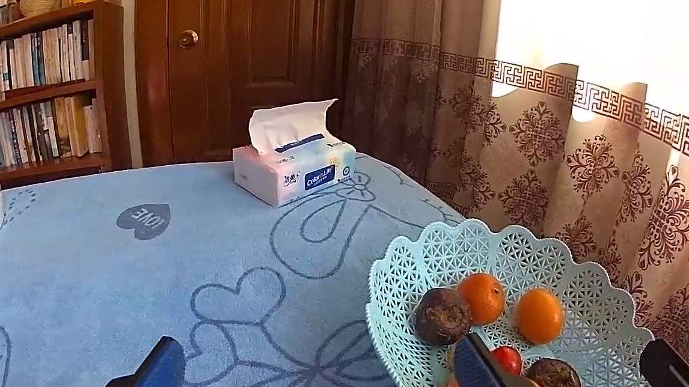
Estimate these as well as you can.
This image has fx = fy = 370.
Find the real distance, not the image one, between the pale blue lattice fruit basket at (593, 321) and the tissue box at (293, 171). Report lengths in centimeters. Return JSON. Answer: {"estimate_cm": 33.0}
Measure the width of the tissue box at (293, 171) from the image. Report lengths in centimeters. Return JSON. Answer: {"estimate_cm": 13.0}
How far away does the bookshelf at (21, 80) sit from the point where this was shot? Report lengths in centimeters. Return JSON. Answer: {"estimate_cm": 88.4}
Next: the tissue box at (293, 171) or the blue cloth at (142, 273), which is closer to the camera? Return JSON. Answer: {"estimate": "blue cloth"}
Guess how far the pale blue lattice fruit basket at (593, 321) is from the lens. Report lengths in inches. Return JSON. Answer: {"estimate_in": 9.1}
